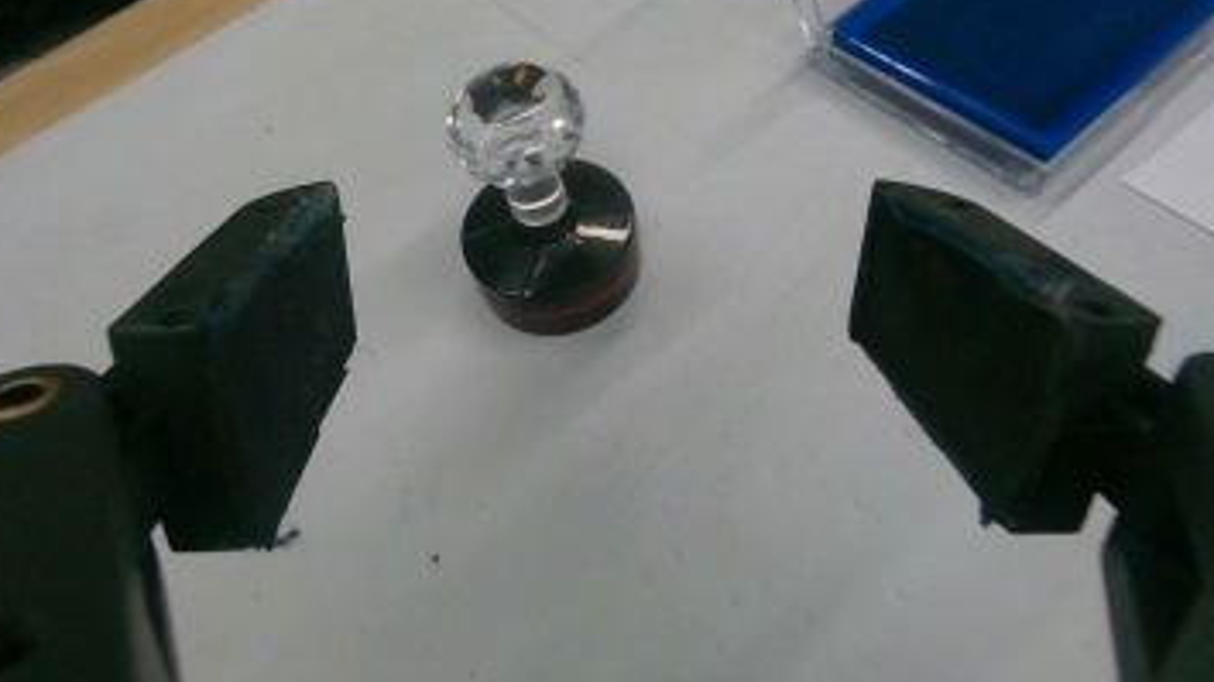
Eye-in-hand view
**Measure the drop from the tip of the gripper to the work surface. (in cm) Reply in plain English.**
The fingertips are 10.7 cm off the work surface.

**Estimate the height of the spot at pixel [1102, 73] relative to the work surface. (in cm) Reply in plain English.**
Relative to the work surface, the height of the spot at pixel [1102, 73] is 1.5 cm.

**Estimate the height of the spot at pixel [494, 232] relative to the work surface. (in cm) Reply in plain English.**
Measured up from the work surface, the spot at pixel [494, 232] is at 2.6 cm.

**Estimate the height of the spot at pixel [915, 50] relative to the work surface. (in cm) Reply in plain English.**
Measured up from the work surface, the spot at pixel [915, 50] is at 1.5 cm.

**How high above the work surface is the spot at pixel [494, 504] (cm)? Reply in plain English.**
Measured up from the work surface, the spot at pixel [494, 504] is at 0.0 cm.

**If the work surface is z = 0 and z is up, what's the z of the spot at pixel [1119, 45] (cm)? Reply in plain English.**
Measured up from the work surface, the spot at pixel [1119, 45] is at 1.5 cm.

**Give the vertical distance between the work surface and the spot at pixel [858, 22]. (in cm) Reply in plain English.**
The spot at pixel [858, 22] is 1.7 cm above the work surface.

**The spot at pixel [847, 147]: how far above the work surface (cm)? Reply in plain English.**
Relative to the work surface, the height of the spot at pixel [847, 147] is 0.0 cm.

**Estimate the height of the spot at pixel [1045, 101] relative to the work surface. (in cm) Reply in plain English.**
Measured up from the work surface, the spot at pixel [1045, 101] is at 1.5 cm.

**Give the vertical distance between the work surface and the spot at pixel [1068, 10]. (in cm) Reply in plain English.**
Measured up from the work surface, the spot at pixel [1068, 10] is at 1.5 cm.

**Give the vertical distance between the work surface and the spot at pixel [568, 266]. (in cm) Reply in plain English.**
The spot at pixel [568, 266] is 2.2 cm above the work surface.

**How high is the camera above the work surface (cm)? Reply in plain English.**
The lens's height over the work surface is 19.5 cm.

